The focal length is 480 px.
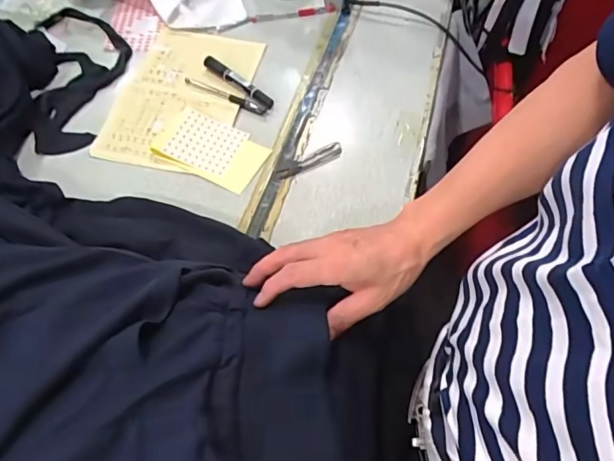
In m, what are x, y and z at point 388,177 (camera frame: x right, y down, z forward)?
(0.113, -0.073, 0.670)

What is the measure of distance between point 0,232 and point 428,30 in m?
0.722

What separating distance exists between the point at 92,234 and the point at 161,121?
0.236 meters

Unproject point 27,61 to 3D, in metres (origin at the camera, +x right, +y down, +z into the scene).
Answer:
(-0.423, -0.256, 0.732)

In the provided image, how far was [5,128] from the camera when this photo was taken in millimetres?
674

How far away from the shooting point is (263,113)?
28.99 inches

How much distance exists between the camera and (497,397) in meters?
0.281

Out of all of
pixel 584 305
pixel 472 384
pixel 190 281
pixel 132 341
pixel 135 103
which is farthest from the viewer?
pixel 135 103

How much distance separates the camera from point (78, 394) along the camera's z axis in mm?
327

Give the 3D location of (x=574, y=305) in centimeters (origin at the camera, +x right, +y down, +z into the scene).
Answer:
(12.8, 3.6, 23.2)

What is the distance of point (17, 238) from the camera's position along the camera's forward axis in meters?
0.496

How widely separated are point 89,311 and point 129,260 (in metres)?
0.083

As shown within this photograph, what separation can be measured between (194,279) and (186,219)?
0.212m

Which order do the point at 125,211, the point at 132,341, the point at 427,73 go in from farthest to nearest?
the point at 427,73, the point at 125,211, the point at 132,341

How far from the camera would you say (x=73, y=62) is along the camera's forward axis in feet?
2.579

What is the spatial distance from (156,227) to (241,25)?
0.435 meters

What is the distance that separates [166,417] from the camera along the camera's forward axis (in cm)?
32.9

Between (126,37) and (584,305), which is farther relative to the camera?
(126,37)

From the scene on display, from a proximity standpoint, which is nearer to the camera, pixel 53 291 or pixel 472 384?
pixel 472 384

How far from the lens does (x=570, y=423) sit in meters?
0.220

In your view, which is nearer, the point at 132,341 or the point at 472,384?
the point at 472,384

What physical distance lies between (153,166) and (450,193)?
1.431 feet

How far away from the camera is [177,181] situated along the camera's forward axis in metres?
0.667
